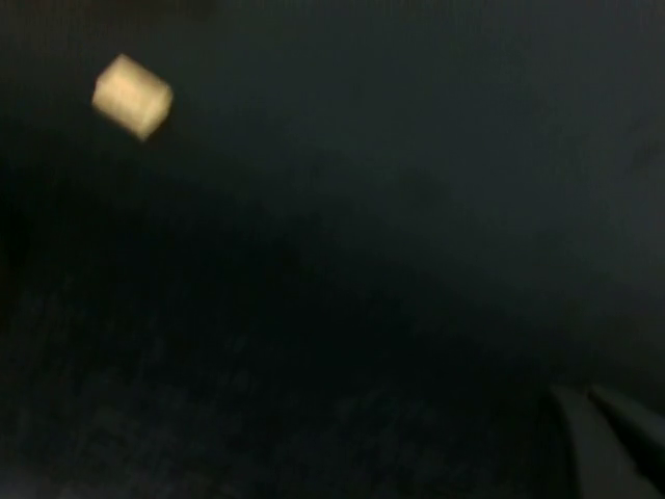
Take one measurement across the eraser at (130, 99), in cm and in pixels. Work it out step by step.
True size ~ 3.1 cm
Edge pixels: (115, 121), (150, 72)
Apparent size = sqrt((150 - 115)**2 + (121 - 72)**2) = 60 px
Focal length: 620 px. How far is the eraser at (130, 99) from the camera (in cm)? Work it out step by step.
Distance = focal length * true size / apparent size = 620 * 3.1 / 60 = 32.0 cm
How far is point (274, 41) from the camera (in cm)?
33.3
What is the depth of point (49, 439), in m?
0.292
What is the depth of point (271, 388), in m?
0.309
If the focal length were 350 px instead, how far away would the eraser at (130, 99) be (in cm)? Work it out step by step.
Distance = focal length * true size / apparent size = 350 * 3.1 / 60 = 18.1 cm
